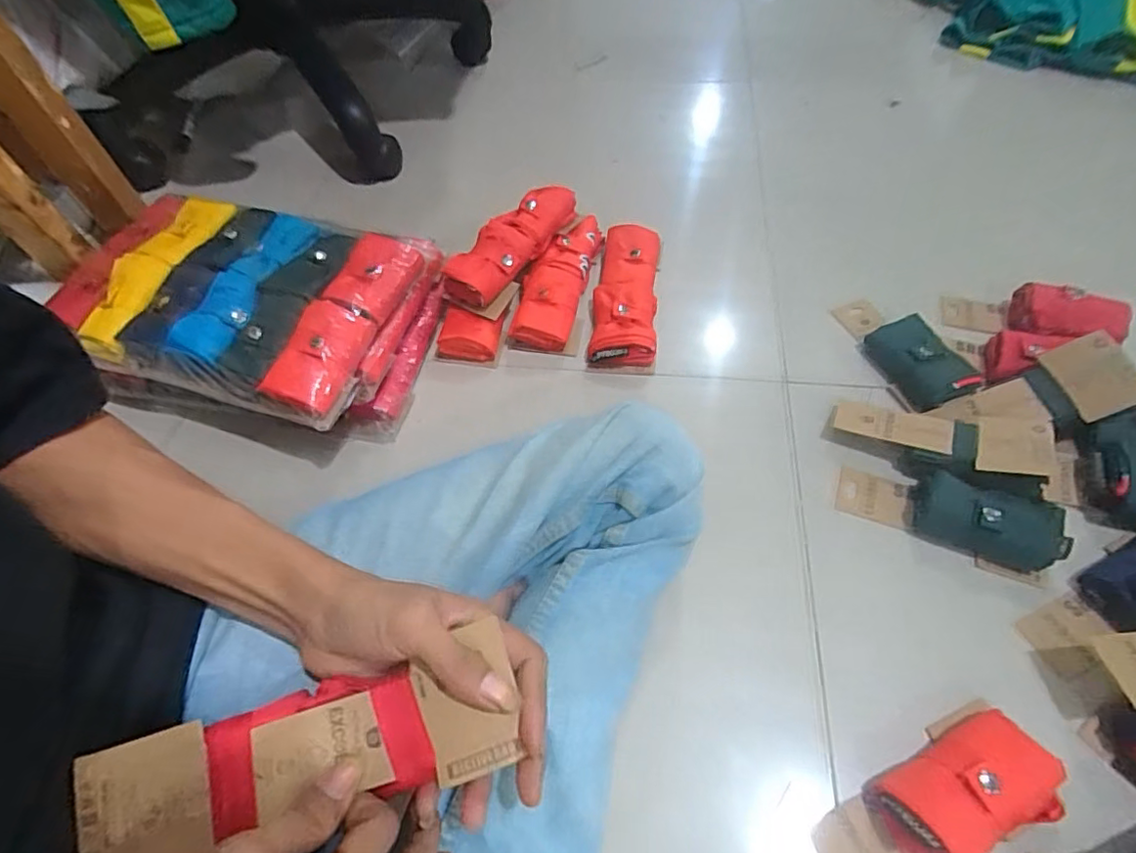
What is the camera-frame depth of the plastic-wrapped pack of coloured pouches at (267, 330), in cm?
58.7
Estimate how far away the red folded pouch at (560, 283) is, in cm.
64.7
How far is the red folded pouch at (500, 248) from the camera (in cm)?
62.7
